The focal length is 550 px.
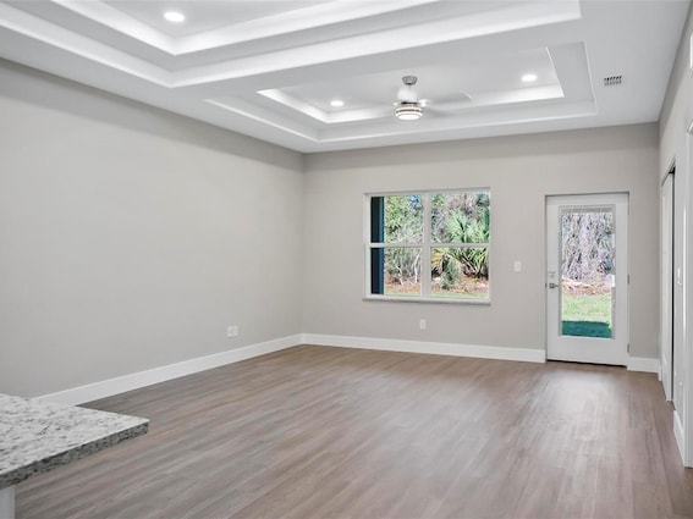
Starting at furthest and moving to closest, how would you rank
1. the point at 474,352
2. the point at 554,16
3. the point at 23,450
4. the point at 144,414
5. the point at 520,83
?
1. the point at 474,352
2. the point at 520,83
3. the point at 144,414
4. the point at 554,16
5. the point at 23,450

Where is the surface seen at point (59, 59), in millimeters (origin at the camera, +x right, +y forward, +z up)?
(-2131, 4109, 1488)

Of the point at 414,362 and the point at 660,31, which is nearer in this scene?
the point at 660,31

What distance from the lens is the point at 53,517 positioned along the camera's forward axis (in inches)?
104

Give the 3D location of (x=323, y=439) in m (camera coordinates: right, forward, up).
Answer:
(-0.16, 3.75, -1.24)

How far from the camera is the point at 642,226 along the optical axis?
594 centimetres

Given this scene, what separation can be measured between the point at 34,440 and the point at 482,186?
6246mm

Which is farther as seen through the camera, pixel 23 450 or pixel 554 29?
pixel 554 29

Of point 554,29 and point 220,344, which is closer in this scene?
point 554,29

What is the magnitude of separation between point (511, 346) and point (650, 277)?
68.0 inches

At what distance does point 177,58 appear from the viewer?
4.45m

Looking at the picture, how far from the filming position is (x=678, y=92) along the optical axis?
146 inches

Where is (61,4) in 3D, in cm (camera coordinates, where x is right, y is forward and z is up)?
(-181, 352, 163)

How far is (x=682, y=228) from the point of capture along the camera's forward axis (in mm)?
3479

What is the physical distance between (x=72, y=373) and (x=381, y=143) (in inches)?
176

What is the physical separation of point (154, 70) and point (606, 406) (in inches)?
187

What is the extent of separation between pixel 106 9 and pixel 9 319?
7.87 ft

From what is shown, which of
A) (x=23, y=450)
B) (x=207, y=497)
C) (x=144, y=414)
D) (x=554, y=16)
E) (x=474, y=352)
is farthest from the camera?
(x=474, y=352)

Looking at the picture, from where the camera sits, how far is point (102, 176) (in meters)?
4.91

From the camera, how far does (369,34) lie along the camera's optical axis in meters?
3.91

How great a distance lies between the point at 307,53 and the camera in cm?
415

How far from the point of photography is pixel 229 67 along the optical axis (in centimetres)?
452

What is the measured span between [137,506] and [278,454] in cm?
94
